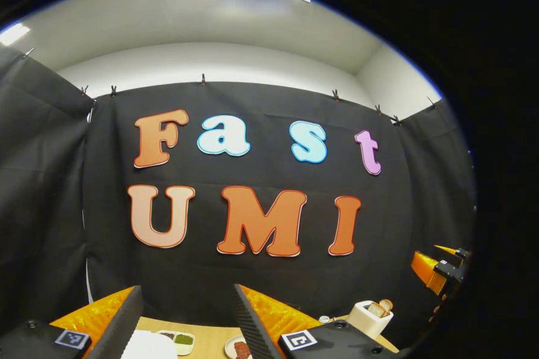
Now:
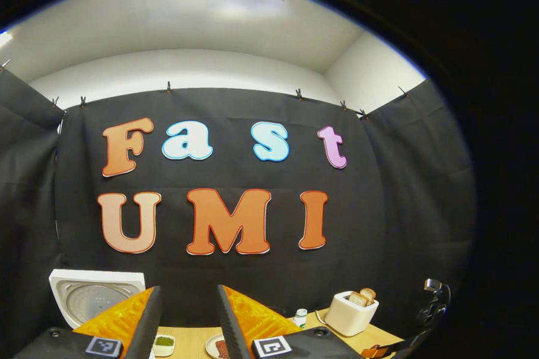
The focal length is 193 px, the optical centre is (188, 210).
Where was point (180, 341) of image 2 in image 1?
[200, 340]
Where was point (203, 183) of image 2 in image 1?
[239, 180]
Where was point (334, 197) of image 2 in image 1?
[367, 204]
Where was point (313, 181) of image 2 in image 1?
[348, 186]
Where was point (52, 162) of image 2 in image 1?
[81, 151]
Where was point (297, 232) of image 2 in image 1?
[328, 237]
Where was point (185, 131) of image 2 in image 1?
[221, 126]
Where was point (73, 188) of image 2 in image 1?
[102, 178]
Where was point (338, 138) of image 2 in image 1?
[374, 144]
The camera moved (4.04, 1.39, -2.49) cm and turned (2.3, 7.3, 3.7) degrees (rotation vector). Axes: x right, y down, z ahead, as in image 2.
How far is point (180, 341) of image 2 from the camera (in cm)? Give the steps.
Same point in image 1: (200, 340)
Lens distortion: too large to triangulate
Depth ≈ 62.5 cm
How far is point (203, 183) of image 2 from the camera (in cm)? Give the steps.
Same point in image 1: (239, 180)
Lens distortion: small
Without the rotation = (239, 180) rotated by (-2.3, -7.3, -3.7) degrees = (212, 186)
Parallax in x = 212 - 203 = 9 px, too small to triangulate
Depth ≈ 85.8 cm
